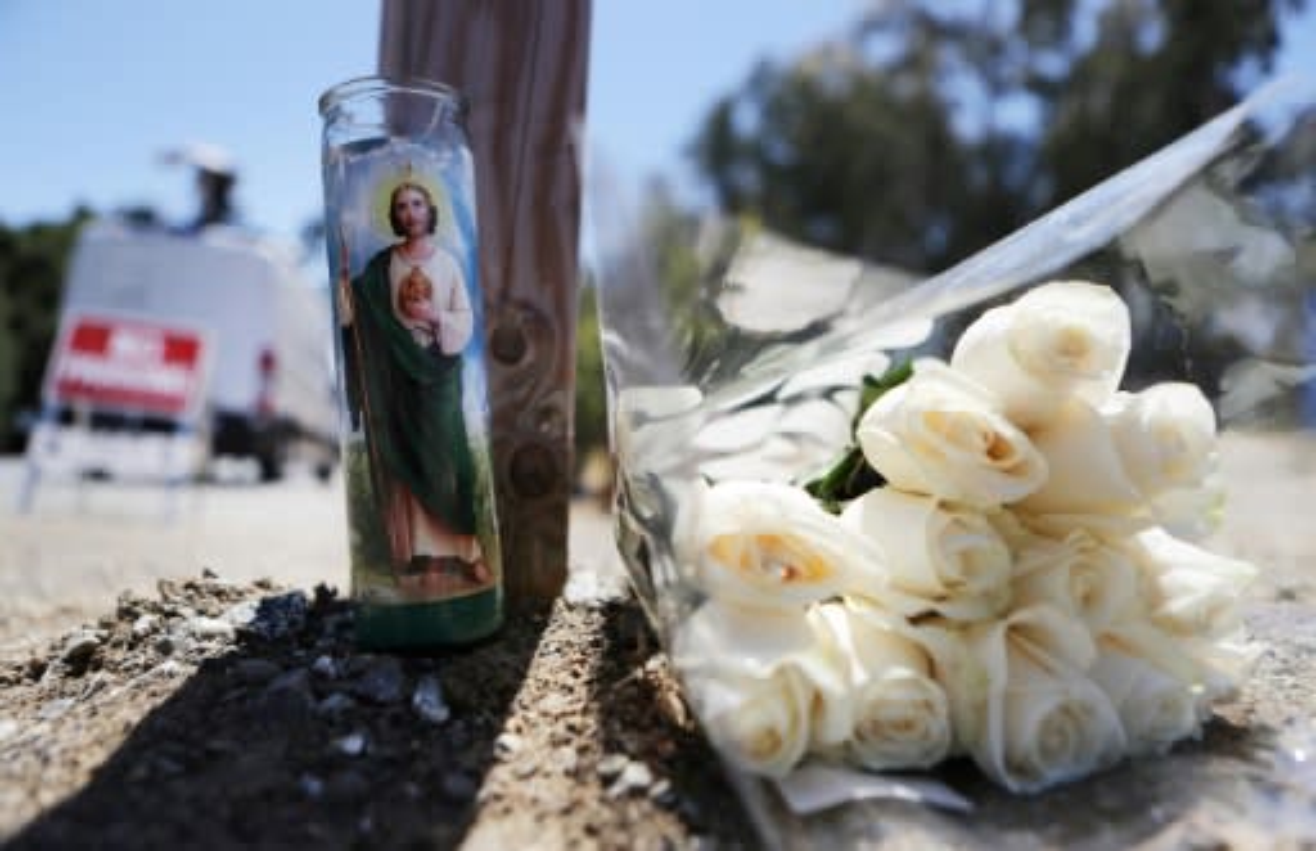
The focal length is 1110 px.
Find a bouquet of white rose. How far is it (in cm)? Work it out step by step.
Pixel: (975, 569)
Opposite edges: (687, 682), (1211, 471)
Size in the image = √((1211 − 687)² + (682 − 471)²) = 565 px
Real size ≈ 18.5 cm
Depth = focal length × real size ÷ size in the image = 1110 × 18.5 ÷ 565 = 36.3 cm
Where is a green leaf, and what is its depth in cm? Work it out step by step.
Pixel: (852, 458)
Opposite edges: (828, 510), (906, 361)
Size in the image = √((906 − 828)² + (510 − 361)²) = 168 px
Real size ≈ 6.7 cm
Depth = focal length × real size ÷ size in the image = 1110 × 6.7 ÷ 168 = 44.3 cm
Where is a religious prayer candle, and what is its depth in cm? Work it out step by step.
Pixel: (412, 361)
Opposite edges: (391, 83), (433, 644)
Size in the image = √((433 − 391)² + (644 − 83)²) = 563 px
Real size ≈ 21.0 cm
Depth = focal length × real size ÷ size in the image = 1110 × 21.0 ÷ 563 = 41.4 cm
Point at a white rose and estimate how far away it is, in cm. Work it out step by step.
Pixel: (769, 546)
Opposite edges: (677, 528), (880, 569)
Size in the image = √((880 − 677)² + (569 − 528)²) = 207 px
Real size ≈ 6.5 cm
Depth = focal length × real size ÷ size in the image = 1110 × 6.5 ÷ 207 = 34.9 cm
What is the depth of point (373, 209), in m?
0.405
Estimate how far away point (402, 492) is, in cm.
41.3
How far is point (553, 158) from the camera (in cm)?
50.4
